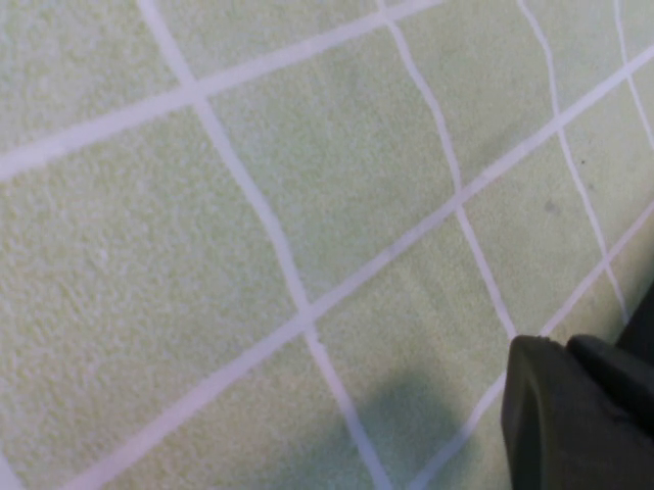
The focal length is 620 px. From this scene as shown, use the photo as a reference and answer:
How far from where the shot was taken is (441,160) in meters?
0.125

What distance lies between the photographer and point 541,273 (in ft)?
0.475

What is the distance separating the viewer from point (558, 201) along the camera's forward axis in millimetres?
152

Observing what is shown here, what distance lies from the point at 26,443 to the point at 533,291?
0.356 ft

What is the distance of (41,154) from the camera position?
0.081 metres

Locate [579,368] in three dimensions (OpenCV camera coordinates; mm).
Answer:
(43, 19, 103)

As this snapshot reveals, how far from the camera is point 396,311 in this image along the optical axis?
0.376 ft

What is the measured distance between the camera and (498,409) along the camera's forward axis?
130 mm

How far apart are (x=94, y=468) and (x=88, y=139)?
0.044 m

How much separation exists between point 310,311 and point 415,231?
2.9 centimetres

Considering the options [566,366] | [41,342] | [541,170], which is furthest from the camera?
[541,170]

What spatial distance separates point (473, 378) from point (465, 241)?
0.092ft

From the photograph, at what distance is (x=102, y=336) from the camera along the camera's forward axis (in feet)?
0.273

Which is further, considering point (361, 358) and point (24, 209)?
point (361, 358)

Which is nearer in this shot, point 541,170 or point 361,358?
point 361,358

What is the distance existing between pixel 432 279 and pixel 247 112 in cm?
4.9

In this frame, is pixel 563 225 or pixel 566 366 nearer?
pixel 566 366

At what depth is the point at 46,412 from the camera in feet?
0.256

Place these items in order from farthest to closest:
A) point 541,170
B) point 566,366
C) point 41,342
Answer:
1. point 541,170
2. point 566,366
3. point 41,342

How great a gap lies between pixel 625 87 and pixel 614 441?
13.3 cm

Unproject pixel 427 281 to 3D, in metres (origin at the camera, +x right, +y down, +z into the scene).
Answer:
(0.020, 0.006, 0.121)

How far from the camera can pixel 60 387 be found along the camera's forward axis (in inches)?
3.12

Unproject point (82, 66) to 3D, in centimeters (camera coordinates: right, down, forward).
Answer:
(-3.3, -2.6, 8.6)
